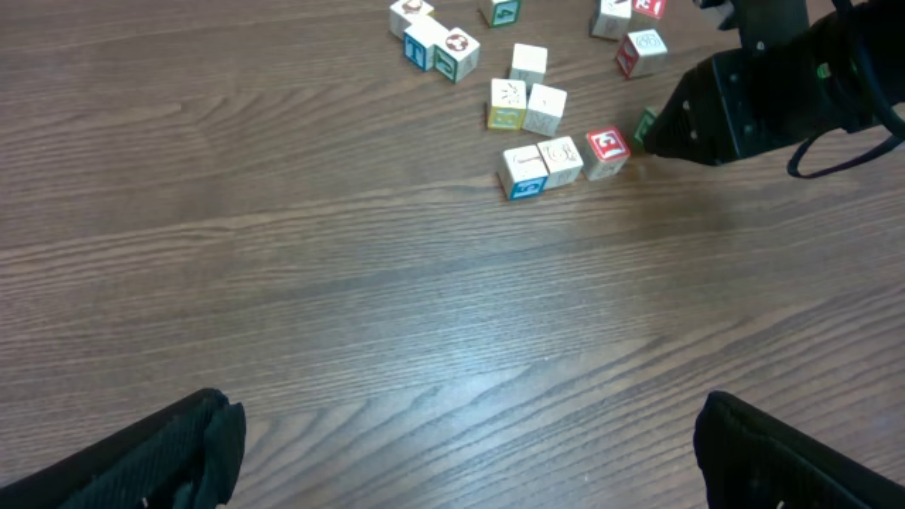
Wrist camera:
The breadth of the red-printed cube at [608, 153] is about 1.4 inches.
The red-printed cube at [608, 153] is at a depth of 14.9 inches.
